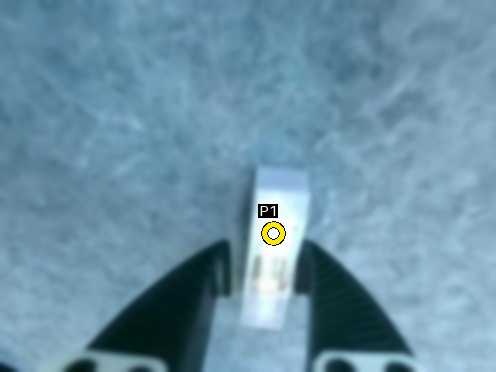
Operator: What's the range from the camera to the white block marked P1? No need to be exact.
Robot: around 11 centimeters
